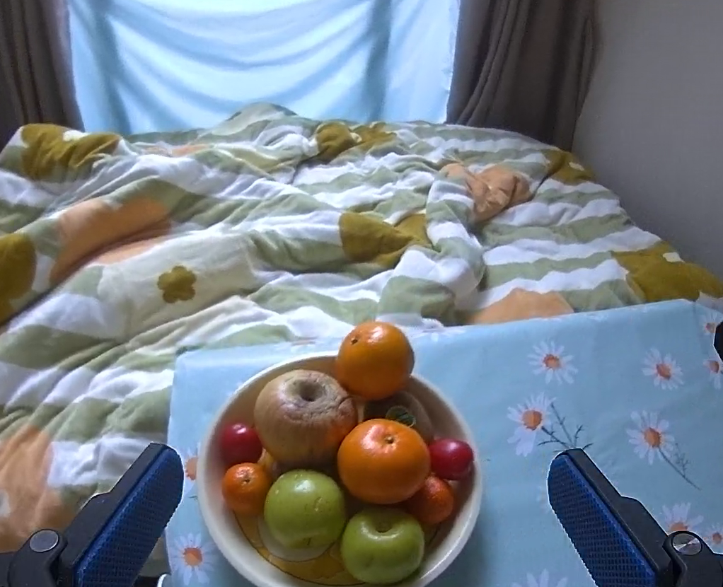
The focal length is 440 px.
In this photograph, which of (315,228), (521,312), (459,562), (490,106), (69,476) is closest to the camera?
(459,562)

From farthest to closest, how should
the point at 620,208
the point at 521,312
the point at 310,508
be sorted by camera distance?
the point at 620,208 > the point at 521,312 > the point at 310,508

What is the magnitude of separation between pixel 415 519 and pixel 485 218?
77.3 cm

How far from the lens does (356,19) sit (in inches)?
49.29

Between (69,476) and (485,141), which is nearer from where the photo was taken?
(69,476)

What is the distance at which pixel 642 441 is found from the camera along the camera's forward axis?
33.1 cm

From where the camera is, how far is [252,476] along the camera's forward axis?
267mm

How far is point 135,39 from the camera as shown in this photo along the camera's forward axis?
3.640 feet

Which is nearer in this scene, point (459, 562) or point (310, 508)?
point (310, 508)

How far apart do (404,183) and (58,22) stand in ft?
3.68

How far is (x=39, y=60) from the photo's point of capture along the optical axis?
0.89 metres

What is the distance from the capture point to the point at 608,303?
26.19 inches

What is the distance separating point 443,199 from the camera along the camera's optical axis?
849 mm

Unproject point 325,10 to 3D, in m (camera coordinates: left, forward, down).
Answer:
(0.119, 1.212, -0.933)

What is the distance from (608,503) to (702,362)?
0.49 meters

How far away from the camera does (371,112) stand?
58.29 inches

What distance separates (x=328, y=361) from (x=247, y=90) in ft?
4.22

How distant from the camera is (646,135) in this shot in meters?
1.01

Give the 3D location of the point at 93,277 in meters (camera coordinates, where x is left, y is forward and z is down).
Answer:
(0.457, 0.645, -0.034)

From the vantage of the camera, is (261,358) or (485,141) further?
(485,141)

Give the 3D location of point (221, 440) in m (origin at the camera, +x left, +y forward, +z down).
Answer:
(0.102, 0.292, 0.105)

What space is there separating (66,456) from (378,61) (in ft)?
4.72

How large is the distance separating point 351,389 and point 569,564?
0.714ft
